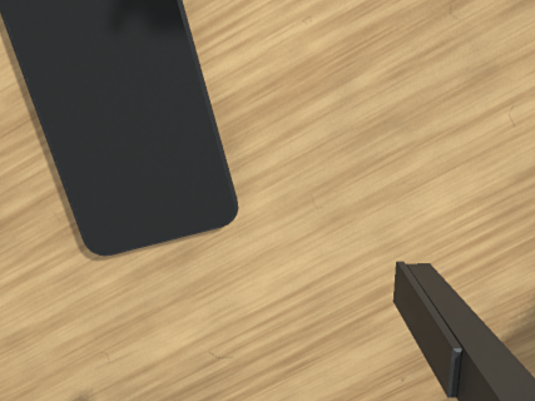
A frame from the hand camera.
Q1. How long is a straight line from the fingertips to the phone? (Unit: m) Round it. Reply in plain English.
A1. I'd put it at 0.16 m.

Q2. I need to point straight at the spot at column 162, row 94. How much left/right, how much up/down? (Unit: m) Round it. Reply in plain English.
A2. Move 0.01 m left and 0.00 m up to align with the spot at column 162, row 94.

Q3. Give the along-axis distance from the fingertip plane to the spot at column 431, row 237. (Unit: m) Round it. Reply in plain English.
A3. It's 0.17 m.

Q4. Would a 0.4 m advance of the TCP along its approach vector fall short of the spot at column 162, row 94? Answer yes or no.
A4. no

Q5. L/R offset to the spot at column 431, row 237 from the tips? (Unit: m) Round it. Reply in plain English.
A5. Something like 0.12 m right.

